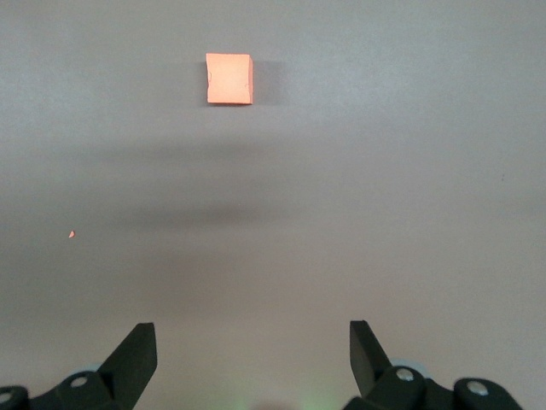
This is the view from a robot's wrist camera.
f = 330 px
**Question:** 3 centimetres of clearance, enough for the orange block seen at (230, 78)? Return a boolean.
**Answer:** false

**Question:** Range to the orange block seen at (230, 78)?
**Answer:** 45 centimetres

